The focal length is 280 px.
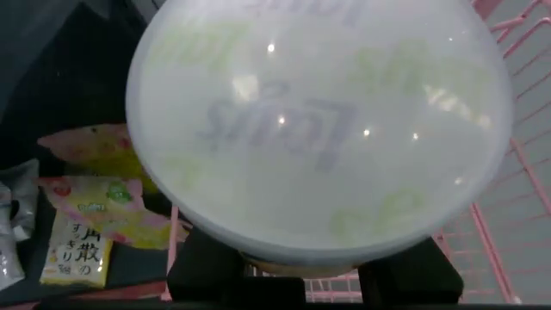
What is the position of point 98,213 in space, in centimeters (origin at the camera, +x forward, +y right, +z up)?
(41.9, -26.1, -8.6)

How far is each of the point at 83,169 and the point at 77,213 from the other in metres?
0.075

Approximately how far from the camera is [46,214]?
60.1 cm

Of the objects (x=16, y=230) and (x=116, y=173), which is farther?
(x=16, y=230)

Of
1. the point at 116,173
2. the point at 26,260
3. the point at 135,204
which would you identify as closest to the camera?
the point at 135,204

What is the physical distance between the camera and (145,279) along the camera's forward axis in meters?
0.514

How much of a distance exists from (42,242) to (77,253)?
0.370ft

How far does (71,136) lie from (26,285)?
34.2 cm

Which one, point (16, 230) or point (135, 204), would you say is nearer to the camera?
point (135, 204)

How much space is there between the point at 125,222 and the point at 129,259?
141 mm

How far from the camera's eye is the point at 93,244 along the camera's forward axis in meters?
0.532

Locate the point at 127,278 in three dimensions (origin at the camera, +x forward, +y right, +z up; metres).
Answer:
(0.518, -0.269, -0.226)

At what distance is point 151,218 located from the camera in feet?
1.376

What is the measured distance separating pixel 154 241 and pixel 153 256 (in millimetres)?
56

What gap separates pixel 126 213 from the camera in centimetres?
39.9

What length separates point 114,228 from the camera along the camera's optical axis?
45.8 cm

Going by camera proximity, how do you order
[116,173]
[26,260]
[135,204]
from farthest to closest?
[26,260] → [116,173] → [135,204]

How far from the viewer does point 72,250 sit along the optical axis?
53.0cm

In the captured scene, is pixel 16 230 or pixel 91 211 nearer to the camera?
pixel 91 211

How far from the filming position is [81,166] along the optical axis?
0.460 meters

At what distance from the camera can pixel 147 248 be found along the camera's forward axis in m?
0.514

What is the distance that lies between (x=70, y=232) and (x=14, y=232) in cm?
12.3

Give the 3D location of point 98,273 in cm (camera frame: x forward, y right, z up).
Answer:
(51.9, -32.3, -21.7)
